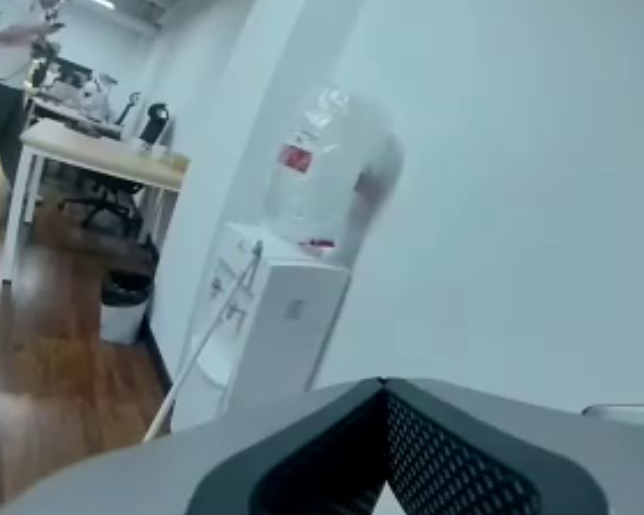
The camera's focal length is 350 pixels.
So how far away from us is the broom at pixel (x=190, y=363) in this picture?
86.5 centimetres from the camera.
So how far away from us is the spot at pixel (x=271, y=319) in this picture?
93.6 centimetres from the camera.
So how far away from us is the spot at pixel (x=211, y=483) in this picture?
6.5 centimetres from the camera.
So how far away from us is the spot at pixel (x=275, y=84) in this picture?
112.6 centimetres from the camera.
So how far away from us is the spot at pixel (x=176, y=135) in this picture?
278.4 centimetres from the camera.
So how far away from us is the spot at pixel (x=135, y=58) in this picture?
467.0 centimetres from the camera.
